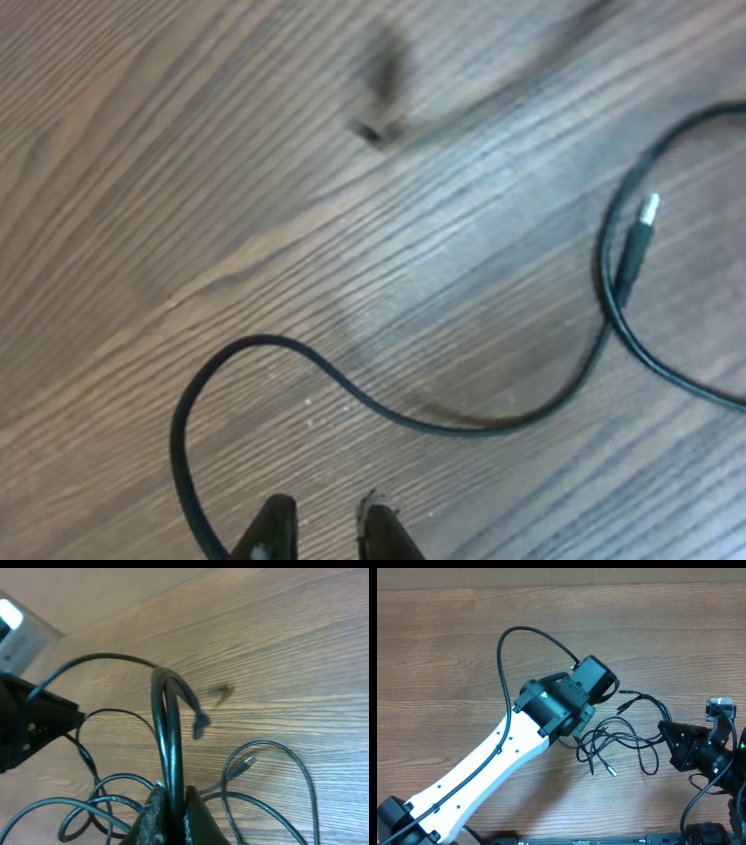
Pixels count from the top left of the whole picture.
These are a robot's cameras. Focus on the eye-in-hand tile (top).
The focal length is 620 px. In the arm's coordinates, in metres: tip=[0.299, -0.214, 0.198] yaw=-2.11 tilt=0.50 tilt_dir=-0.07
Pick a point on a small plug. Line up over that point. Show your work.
Small plug: at (650, 215)
Going straight down, the gripper lands at: (436, 373)
Gap right in the picture ≈ 0.092 m
Gap up in the picture ≈ 0.072 m
Picture right, in the arm's axes = (cos(yaw), sin(yaw)) = (cos(-2.11), sin(-2.11)) = (-0.513, -0.858)
Picture up, in the arm's axes = (-sin(yaw), cos(yaw)) = (0.858, -0.513)
Move = gap right × picture right + gap up × picture up = 0.092 × (-0.513, -0.858) + 0.072 × (0.858, -0.513) = (0.015, -0.116) m
New position = tip + move = (0.299, -0.214) + (0.015, -0.116) = (0.314, -0.330) m
Distance to move = √(0.015² + (-0.116)²) = 0.117 m
Lined up to begin with (within 0.02 m)? 0.117 ≥ 0.02, so no
